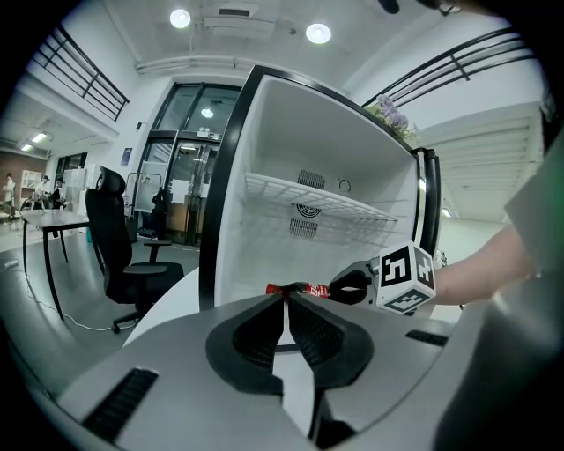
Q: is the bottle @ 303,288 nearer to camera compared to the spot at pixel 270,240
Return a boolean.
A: True
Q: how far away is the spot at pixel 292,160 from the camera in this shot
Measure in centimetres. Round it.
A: ~36 cm
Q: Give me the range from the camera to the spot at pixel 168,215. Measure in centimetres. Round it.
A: ~253 cm
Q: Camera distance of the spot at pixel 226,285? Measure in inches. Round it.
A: ~7 in
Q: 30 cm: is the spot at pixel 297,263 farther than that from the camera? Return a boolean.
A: True
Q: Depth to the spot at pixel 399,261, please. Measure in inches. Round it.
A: ~6 in
